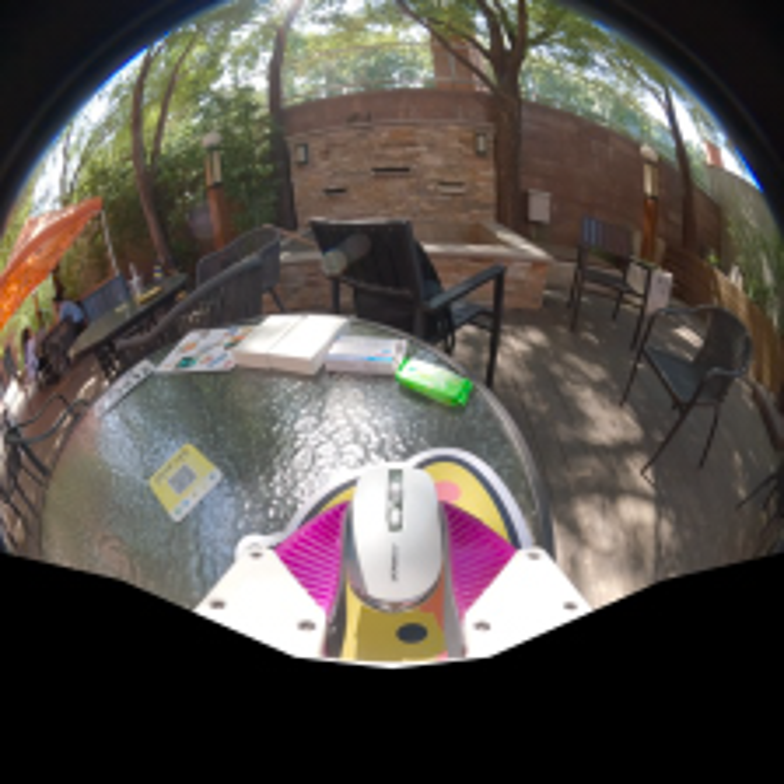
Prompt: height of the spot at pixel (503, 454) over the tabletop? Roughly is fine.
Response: 0 mm.

